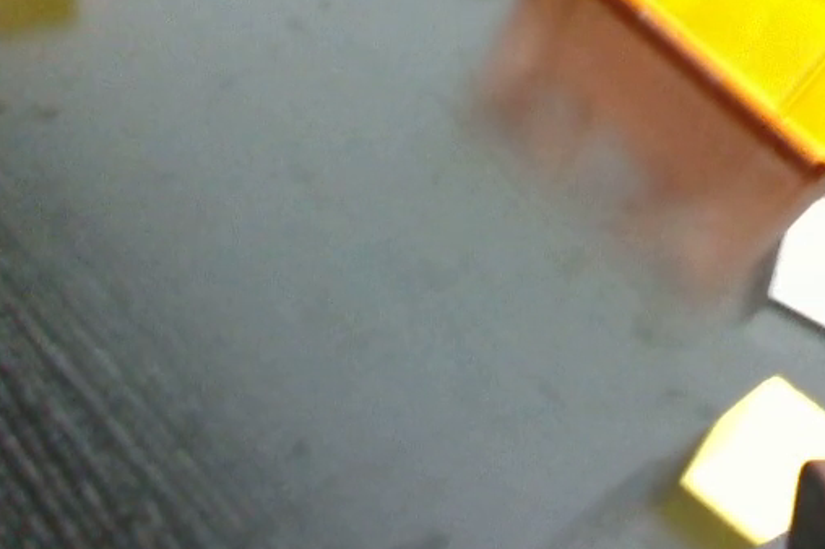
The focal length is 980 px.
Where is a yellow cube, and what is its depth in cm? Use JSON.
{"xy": [760, 458], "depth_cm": 33.1}
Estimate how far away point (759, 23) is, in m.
0.466
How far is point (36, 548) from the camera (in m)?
0.278
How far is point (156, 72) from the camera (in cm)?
38.6
